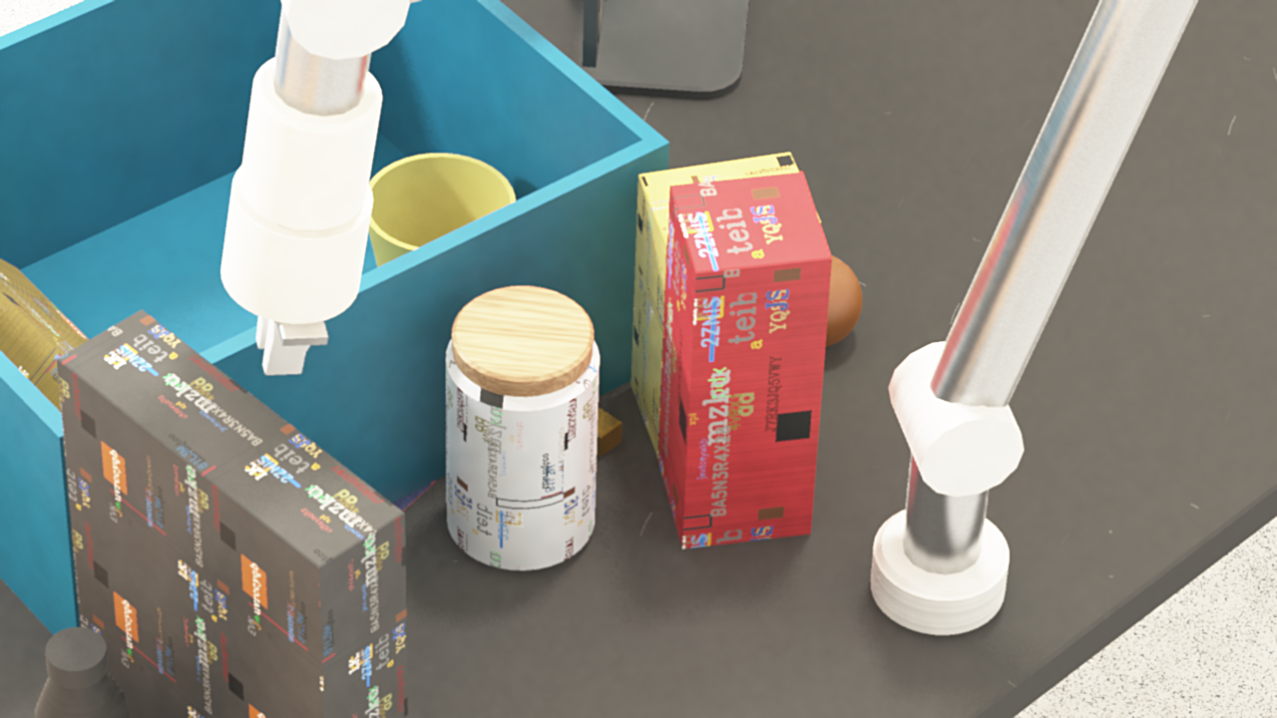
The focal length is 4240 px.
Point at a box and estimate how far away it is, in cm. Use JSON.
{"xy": [742, 358], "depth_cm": 227.8}
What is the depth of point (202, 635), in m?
2.111
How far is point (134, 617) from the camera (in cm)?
216.0
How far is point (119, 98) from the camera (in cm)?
249.4
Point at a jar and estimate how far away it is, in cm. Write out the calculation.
Location: (521, 428)
Opposite edges: (522, 286), (522, 569)
Size in pixels = 569 − 286 = 283 px
Physical size ≈ 16.1 cm
Distance = focal length × physical size / size in pixels = 4240 × 16.1 / 283 = 241.2 cm
